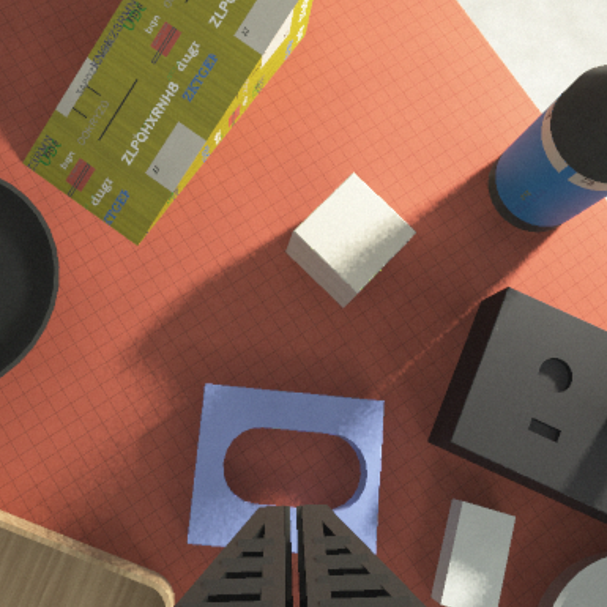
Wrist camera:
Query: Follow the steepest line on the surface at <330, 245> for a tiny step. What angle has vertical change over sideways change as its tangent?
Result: 0 degrees
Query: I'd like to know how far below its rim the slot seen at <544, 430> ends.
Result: 0.5 cm
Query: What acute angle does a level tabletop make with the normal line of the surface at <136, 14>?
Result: 67 degrees
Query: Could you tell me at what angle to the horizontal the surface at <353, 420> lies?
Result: 0 degrees
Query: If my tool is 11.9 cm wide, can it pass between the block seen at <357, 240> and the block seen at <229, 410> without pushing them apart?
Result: nope
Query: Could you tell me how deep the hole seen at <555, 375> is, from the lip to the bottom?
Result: 0.6 cm
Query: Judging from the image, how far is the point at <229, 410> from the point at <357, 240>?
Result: 12.8 cm
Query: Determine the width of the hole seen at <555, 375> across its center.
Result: 2.1 cm
